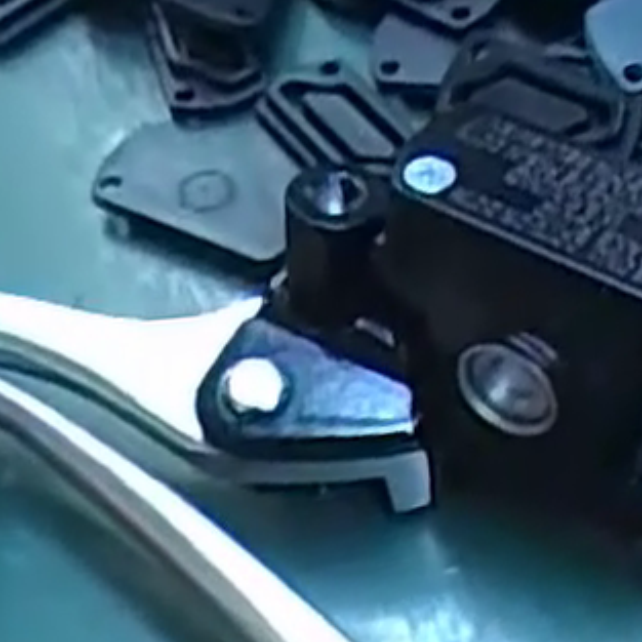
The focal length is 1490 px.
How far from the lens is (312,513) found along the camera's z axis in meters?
0.276

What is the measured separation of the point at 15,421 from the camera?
0.897ft

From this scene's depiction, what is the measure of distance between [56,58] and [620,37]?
13.5cm

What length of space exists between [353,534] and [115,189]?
0.319ft

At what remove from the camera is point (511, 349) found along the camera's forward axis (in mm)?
228

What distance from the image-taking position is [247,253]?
31.1 centimetres

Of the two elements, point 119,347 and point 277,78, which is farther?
point 277,78

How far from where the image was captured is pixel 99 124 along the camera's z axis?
344 millimetres

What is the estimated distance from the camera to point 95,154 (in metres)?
0.339

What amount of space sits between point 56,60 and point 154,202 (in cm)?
6.2

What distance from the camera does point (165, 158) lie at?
0.332 meters

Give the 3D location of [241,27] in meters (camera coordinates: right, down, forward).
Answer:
(-0.017, -0.065, 0.346)

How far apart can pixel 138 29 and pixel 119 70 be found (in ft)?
0.034

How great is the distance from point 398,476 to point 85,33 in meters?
0.154

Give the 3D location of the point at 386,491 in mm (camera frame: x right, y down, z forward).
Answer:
(12, 31, 272)

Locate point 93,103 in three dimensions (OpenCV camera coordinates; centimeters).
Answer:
(-5.1, -4.9, 35.3)

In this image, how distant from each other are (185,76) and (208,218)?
47mm

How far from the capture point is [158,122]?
342 millimetres

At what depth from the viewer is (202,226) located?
0.317m
